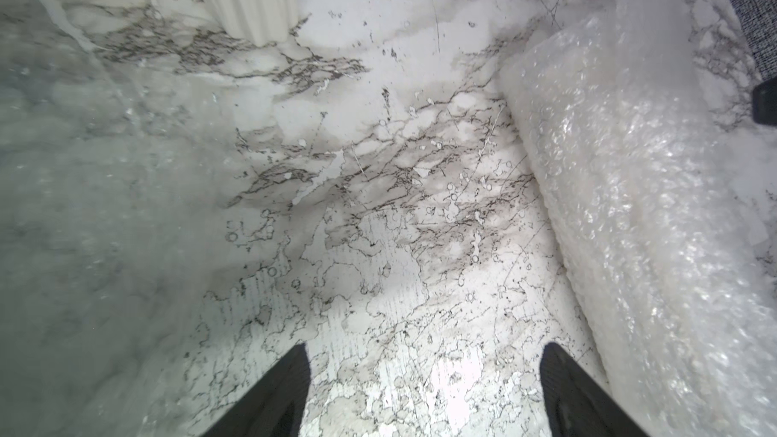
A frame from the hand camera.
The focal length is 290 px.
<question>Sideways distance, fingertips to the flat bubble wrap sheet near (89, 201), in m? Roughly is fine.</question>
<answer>0.17 m to the left</answer>
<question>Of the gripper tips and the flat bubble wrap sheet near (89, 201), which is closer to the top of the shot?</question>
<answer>the flat bubble wrap sheet near (89, 201)</answer>
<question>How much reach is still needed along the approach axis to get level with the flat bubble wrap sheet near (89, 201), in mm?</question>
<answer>72 mm</answer>
